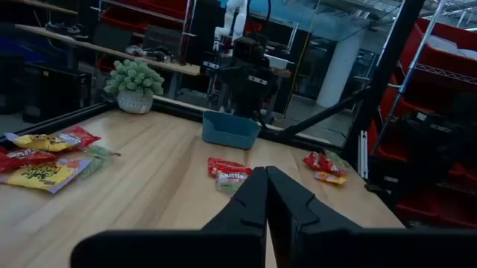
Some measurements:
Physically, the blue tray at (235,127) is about 0.141 metres in length.
